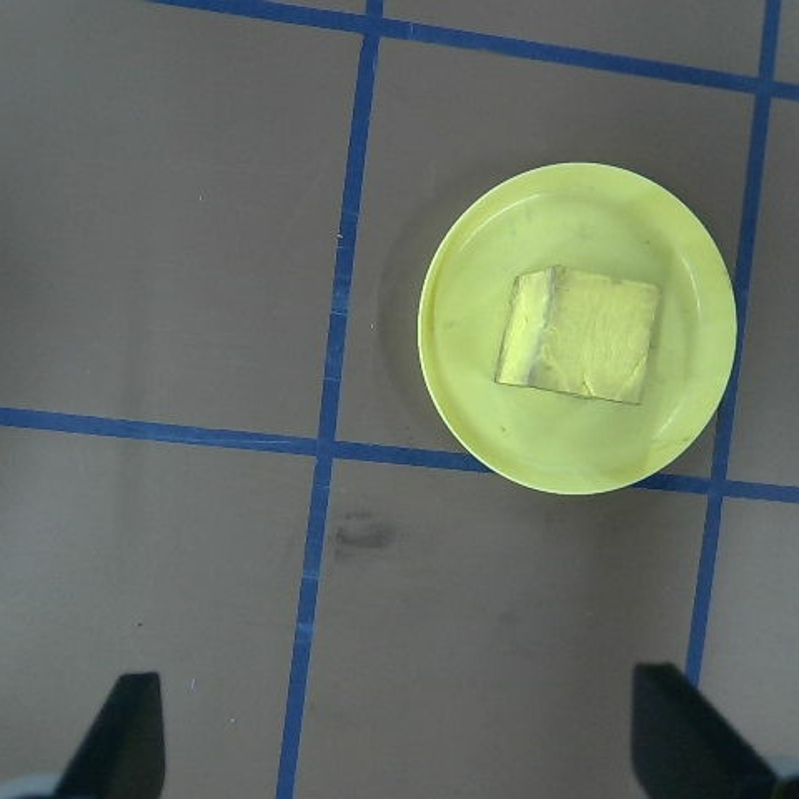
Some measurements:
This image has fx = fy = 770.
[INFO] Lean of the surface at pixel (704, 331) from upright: 60°
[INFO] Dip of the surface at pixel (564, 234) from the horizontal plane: 1°
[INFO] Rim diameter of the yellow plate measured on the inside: 174 millimetres
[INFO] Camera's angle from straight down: 11°
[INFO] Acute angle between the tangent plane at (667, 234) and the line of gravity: 59°
